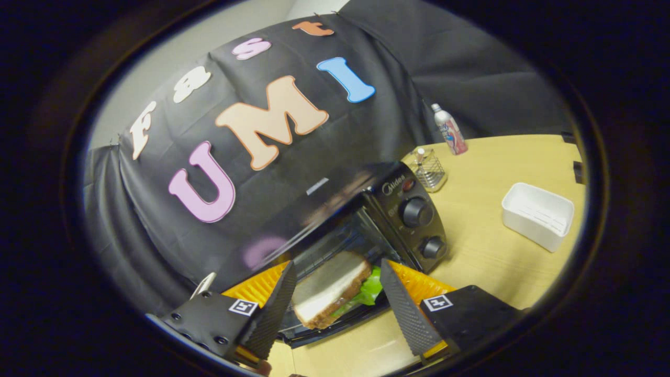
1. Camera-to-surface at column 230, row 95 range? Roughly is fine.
around 46 cm
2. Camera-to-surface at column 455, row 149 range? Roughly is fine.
around 43 cm
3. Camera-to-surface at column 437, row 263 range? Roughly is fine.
around 21 cm
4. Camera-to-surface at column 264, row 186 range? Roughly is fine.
around 56 cm
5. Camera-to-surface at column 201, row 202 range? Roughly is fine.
around 49 cm
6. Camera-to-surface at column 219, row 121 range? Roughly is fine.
around 46 cm
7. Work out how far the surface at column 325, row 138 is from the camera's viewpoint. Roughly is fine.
around 60 cm
